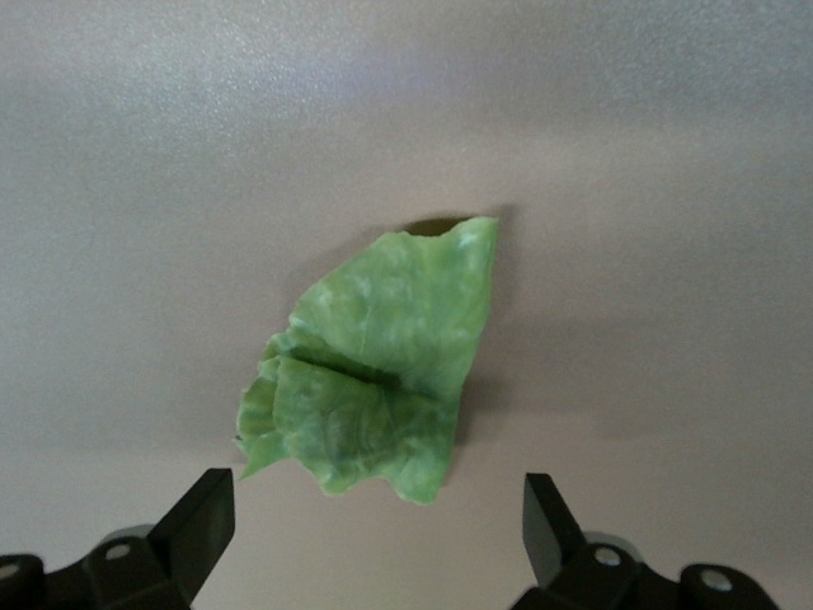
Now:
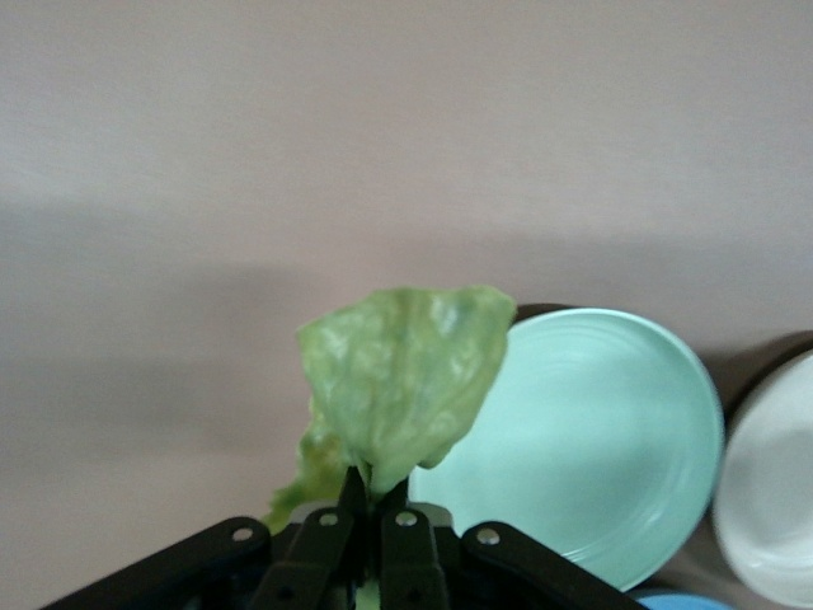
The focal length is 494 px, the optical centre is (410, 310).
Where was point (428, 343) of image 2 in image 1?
moved
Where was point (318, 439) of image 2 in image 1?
moved
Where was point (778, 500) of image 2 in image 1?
out of view
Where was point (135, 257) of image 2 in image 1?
[502, 70]
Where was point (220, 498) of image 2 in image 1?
[623, 470]
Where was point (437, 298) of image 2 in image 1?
moved
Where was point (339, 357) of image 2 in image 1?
moved
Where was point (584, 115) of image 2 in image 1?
out of view
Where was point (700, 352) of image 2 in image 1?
out of view
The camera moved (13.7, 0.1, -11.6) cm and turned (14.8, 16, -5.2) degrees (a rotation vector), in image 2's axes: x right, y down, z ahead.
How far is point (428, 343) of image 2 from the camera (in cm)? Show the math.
In image 1: it moved, so can't triangulate
Estimated depth ≈ 13.3 cm
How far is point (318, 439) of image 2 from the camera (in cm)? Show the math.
In image 1: it moved, so can't triangulate
Estimated depth ≈ 15.3 cm
